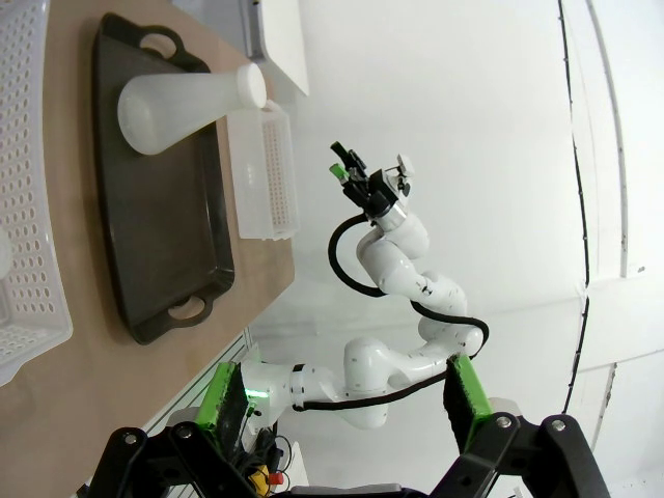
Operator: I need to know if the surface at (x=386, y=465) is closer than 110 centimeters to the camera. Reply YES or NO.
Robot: NO.
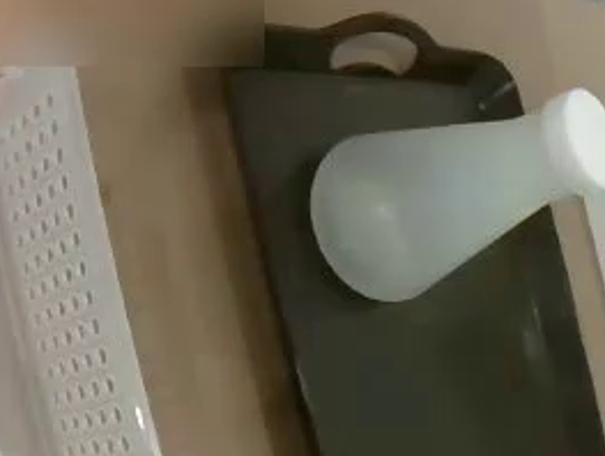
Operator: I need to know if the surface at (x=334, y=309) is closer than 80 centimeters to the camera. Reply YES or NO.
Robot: YES.
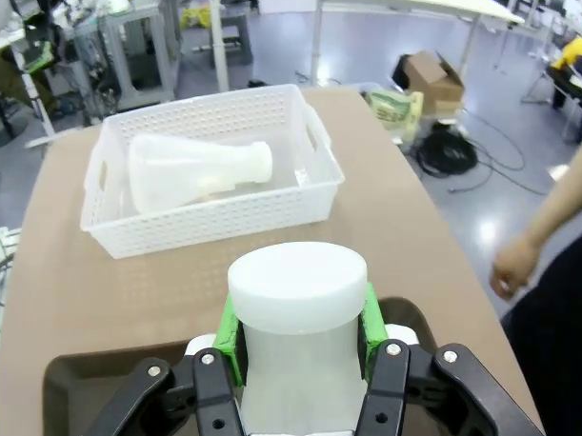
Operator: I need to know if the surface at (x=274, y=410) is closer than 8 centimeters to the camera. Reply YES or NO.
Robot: NO.
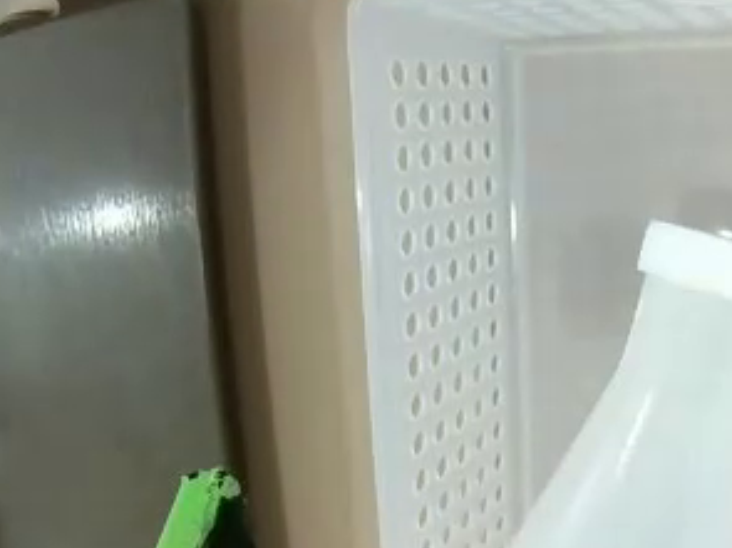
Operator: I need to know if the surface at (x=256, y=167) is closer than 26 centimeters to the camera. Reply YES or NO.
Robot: NO.
